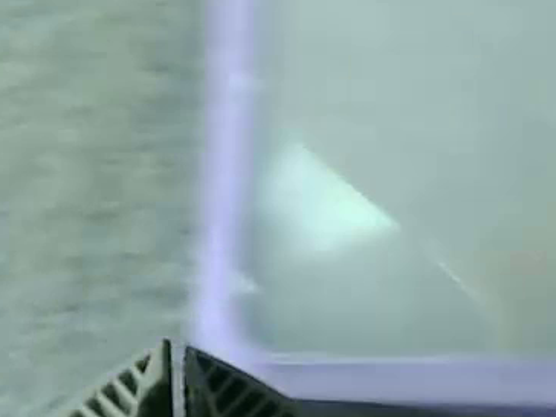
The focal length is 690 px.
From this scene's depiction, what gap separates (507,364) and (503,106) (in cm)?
8.0

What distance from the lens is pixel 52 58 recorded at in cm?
23.8

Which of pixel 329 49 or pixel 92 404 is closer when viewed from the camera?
pixel 92 404

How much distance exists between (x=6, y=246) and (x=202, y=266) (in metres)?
0.06

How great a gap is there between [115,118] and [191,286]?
2.58 inches

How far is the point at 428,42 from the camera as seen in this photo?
0.757ft

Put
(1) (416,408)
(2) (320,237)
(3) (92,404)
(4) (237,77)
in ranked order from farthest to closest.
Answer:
(4) (237,77)
(2) (320,237)
(1) (416,408)
(3) (92,404)

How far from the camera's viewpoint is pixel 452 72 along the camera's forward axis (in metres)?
0.23

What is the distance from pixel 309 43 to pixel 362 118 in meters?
0.03

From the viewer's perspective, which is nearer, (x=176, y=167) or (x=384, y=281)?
(x=384, y=281)

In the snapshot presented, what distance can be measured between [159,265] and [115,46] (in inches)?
3.30

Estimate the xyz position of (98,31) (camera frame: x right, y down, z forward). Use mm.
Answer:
(-63, -62, 242)

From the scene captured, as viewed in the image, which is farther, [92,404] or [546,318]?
[546,318]

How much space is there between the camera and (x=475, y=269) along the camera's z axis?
196 mm

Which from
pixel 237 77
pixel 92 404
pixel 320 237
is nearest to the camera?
pixel 92 404

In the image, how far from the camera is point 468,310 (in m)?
0.19

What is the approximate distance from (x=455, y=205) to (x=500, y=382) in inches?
2.04

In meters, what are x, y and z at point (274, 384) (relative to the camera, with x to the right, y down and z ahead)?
(-0.001, 0.048, 0.186)

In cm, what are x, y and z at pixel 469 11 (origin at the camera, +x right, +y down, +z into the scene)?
(6.2, -6.4, 23.5)

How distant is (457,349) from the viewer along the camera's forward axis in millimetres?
187

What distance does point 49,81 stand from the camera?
23.4 centimetres

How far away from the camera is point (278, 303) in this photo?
19.6 centimetres

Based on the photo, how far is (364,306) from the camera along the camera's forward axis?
0.19 metres
